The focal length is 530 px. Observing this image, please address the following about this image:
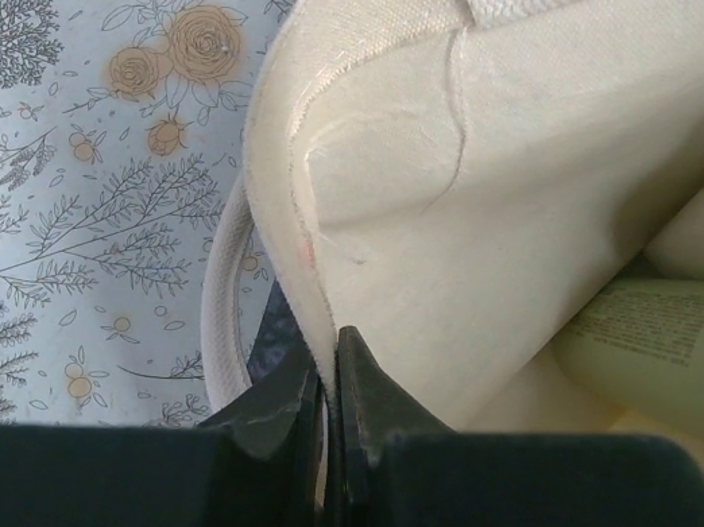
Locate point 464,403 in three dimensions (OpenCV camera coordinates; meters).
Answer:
(0.055, 0.068, 0.255)

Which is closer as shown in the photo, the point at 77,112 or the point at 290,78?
the point at 290,78

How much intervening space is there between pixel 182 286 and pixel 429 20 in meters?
0.21

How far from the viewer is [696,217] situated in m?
0.23

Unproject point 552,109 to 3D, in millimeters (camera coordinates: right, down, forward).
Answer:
(66, -51, 174)

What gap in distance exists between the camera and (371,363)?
0.365 feet

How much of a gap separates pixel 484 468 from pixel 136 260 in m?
0.28

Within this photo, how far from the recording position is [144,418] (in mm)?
289

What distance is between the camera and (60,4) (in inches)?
11.09

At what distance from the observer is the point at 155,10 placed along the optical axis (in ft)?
0.94

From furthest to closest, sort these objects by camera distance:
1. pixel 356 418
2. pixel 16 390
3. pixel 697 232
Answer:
pixel 16 390 → pixel 697 232 → pixel 356 418

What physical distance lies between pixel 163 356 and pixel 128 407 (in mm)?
35

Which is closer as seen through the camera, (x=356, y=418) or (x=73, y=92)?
(x=356, y=418)

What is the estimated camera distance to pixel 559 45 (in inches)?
6.13

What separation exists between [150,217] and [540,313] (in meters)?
0.21

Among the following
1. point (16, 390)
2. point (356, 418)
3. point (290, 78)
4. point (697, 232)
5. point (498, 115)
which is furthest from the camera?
point (16, 390)

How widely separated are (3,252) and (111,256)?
58mm

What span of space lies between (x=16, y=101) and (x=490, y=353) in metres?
0.28

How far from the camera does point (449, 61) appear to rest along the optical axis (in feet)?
0.48

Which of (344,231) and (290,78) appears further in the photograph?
(344,231)

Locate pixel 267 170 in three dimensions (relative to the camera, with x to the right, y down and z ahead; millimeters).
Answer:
(-20, -22, 125)

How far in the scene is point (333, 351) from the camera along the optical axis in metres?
0.12

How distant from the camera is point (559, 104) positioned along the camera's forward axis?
0.17 m
